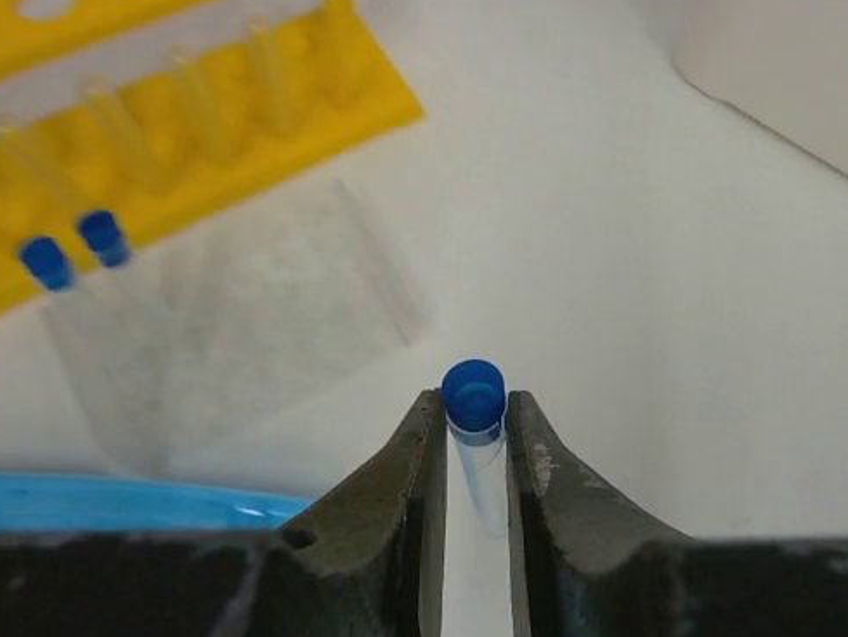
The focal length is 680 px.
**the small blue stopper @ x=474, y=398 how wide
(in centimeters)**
1.3

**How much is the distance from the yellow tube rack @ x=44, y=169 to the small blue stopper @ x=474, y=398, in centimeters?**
21.3

